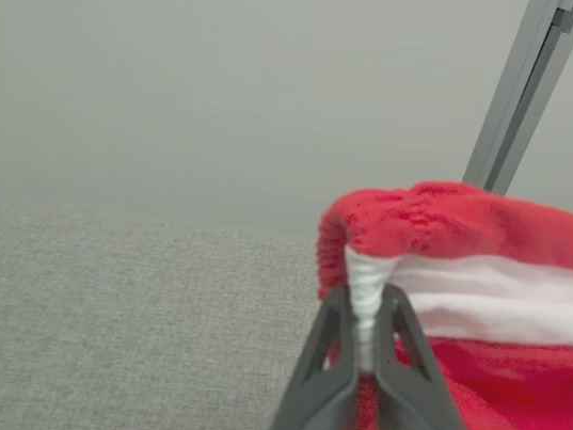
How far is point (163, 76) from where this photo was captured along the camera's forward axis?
550 mm

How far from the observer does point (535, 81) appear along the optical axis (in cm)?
53.2

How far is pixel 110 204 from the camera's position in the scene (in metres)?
0.629

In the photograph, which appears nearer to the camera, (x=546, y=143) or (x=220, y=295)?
(x=220, y=295)

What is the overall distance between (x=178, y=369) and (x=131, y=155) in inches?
16.69

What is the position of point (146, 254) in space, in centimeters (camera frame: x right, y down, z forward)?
(-7.0, 2.1, 28.0)

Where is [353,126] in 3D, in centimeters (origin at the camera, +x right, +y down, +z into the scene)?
(7.1, -9.3, 55.7)

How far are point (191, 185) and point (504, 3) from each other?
0.371 meters

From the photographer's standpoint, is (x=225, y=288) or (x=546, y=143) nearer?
(x=225, y=288)

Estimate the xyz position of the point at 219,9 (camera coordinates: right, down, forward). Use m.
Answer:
(-0.059, -0.188, 0.514)

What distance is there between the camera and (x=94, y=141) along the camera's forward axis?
0.592 metres

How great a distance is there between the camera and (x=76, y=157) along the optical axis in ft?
1.982

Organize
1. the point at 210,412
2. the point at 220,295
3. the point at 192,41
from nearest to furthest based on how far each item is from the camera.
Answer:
the point at 210,412 → the point at 220,295 → the point at 192,41

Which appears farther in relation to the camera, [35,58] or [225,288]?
[35,58]

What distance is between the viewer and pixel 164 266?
0.895 feet

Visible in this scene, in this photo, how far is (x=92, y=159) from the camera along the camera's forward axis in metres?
0.604

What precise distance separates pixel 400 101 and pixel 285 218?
0.186 metres

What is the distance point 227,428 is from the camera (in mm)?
186

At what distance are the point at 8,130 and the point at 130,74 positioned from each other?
14.9cm

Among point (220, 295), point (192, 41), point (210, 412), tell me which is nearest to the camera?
point (210, 412)

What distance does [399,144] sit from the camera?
22.13 inches

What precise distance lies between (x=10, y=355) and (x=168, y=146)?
0.400 m
